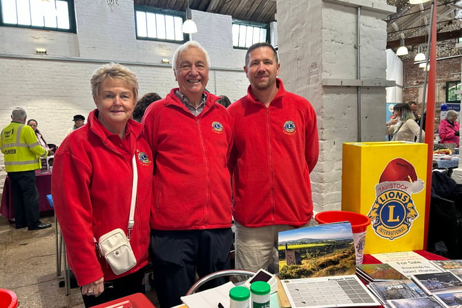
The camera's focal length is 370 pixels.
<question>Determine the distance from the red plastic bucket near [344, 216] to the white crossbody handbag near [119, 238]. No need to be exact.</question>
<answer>1.1 m</answer>
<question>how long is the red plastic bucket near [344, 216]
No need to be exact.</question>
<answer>0.3 m</answer>
